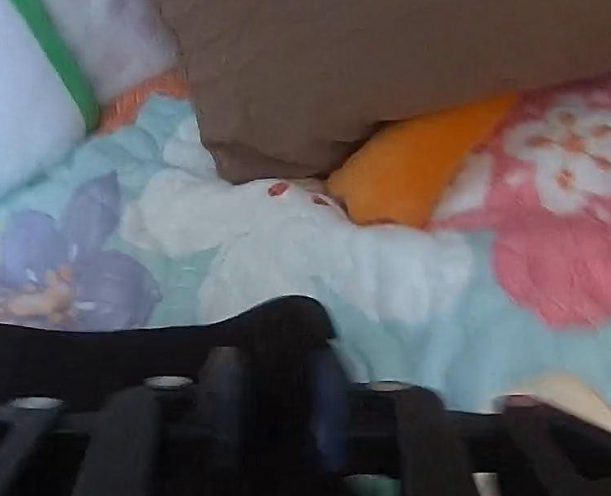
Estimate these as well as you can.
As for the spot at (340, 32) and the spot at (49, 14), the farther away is the spot at (49, 14).
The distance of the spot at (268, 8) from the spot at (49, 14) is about 0.18 metres.
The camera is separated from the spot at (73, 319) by 0.25 metres.
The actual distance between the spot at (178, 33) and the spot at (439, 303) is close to 0.17 metres.
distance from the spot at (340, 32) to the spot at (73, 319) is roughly 0.16 metres
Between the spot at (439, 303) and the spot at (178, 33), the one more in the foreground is the spot at (439, 303).
